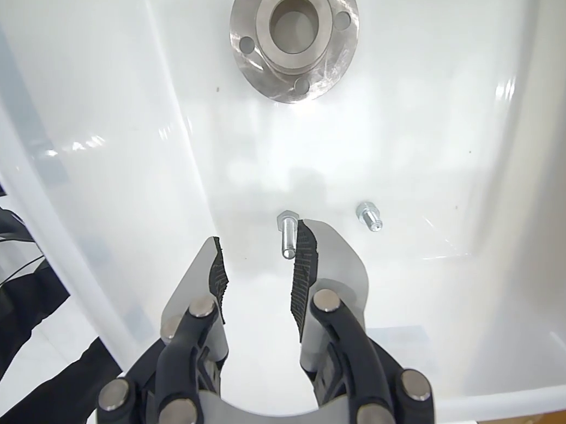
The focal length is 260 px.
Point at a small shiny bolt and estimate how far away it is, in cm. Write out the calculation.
Pixel: (367, 211)
Opposite edges: (359, 204), (382, 227)
Apparent size = √((382 − 359)² + (227 − 204)²) = 33 px
Physical size ≈ 2.0 cm
Depth = focal length × physical size / apparent size = 260 × 2.0 / 33 = 15.8 cm
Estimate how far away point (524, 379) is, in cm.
10.7
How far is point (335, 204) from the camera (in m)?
0.162
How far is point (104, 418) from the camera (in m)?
0.063
